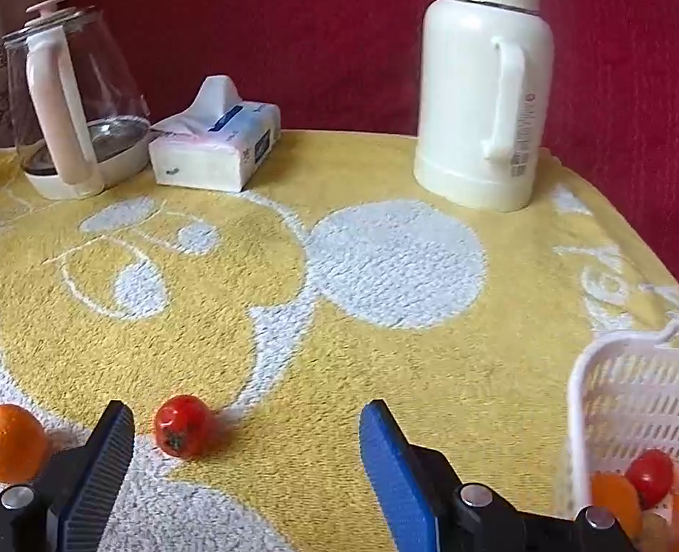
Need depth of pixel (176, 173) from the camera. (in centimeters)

39 centimeters

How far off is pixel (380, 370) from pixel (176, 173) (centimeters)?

27 centimeters

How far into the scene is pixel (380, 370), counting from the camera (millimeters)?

235 millimeters

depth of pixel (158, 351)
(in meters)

0.23 meters

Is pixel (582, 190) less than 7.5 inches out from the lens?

no

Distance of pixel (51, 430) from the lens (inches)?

7 inches

